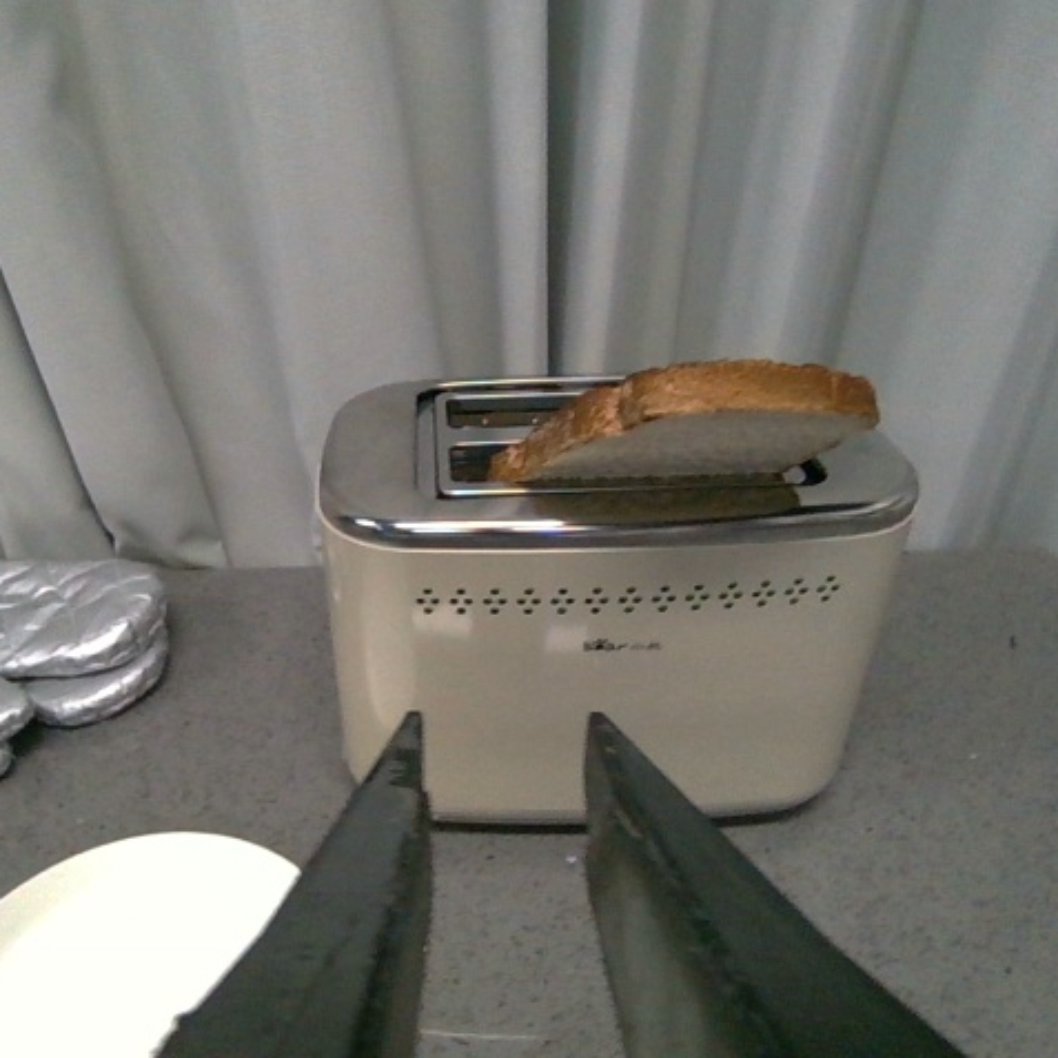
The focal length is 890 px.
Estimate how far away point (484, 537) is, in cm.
33.4
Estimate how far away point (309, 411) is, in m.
0.58
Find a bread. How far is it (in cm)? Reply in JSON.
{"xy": [733, 415], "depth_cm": 26.8}
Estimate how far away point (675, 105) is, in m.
0.54
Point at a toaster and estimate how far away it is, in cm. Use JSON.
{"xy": [704, 613], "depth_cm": 35.5}
